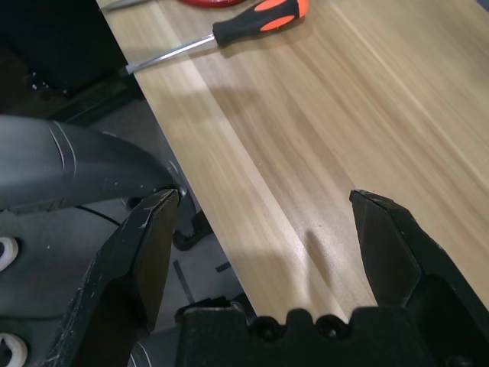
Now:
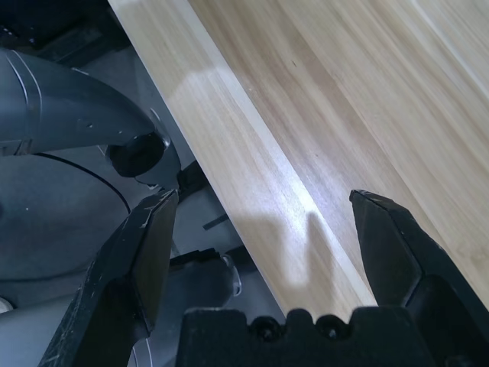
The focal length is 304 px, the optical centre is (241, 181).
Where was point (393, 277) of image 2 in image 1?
on the gripper
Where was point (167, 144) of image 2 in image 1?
[184, 193]
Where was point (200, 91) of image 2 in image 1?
[216, 165]
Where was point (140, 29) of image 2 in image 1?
[165, 110]
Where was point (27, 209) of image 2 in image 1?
[48, 247]
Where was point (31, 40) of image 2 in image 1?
[64, 91]
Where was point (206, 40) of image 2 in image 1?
[222, 120]
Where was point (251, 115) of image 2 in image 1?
[261, 188]
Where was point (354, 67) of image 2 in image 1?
[353, 146]
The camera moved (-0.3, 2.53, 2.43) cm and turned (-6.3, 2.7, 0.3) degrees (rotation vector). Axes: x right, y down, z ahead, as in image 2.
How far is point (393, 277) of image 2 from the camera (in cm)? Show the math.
In image 1: it moves with the camera, so can't triangulate
Depth by eye ~ 9.1 cm
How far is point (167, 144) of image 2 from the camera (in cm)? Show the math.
In image 1: (184, 193)
Lens distortion: small
With the camera's turn undone = (184, 193) rotated by (6.3, -2.7, -0.3) degrees = (169, 160)
Shift in y = 160 - 144 = 16 px
Pixels from centre = 160 - 181 = -21 px
Depth = (focal length * move down - pixels from centre * move ahead) / shift = (304 * 2.53 - (-21) * 2.43) / 16 = (769.12 - (-51.03)) / 16 = 820.15 / 16 = 51.3 cm
